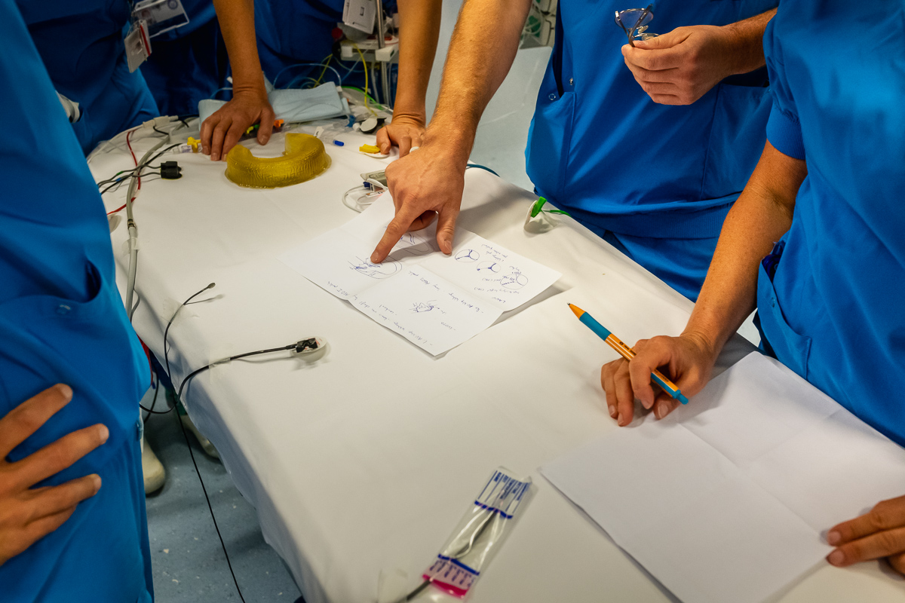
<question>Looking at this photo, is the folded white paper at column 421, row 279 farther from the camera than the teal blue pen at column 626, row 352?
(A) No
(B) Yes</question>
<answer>(B)</answer>
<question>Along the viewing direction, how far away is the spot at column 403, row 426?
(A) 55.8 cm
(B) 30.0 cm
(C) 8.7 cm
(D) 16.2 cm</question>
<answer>(A)</answer>
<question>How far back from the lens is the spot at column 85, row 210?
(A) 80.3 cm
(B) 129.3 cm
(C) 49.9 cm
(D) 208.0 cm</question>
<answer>(C)</answer>
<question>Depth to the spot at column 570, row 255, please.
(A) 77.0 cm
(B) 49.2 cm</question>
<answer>(A)</answer>
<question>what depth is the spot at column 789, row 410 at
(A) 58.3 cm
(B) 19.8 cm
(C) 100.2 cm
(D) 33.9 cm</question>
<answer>(A)</answer>
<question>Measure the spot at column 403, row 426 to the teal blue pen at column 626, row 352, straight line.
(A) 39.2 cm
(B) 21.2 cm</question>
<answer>(B)</answer>
